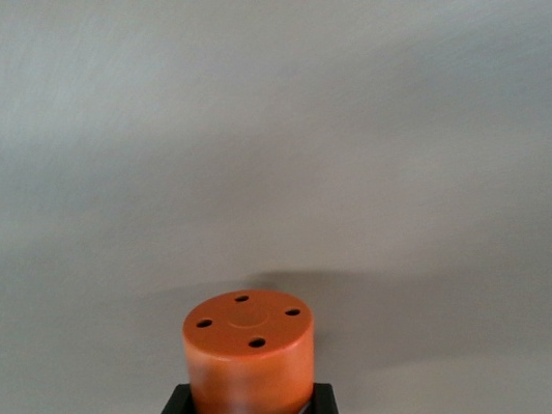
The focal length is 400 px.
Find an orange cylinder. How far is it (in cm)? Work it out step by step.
Location: (248, 337)
Endpoints: (192, 394), (312, 393)
Span in pixels = √((312 − 192)² + (394 − 393)²) = 120 px
Physical span ≈ 4.0 cm
Depth = focal length × physical span ÷ span in pixels = 400 × 4.0 ÷ 120 = 13.3 cm
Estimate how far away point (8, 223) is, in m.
0.168
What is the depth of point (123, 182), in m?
0.160
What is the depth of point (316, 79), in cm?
14.2
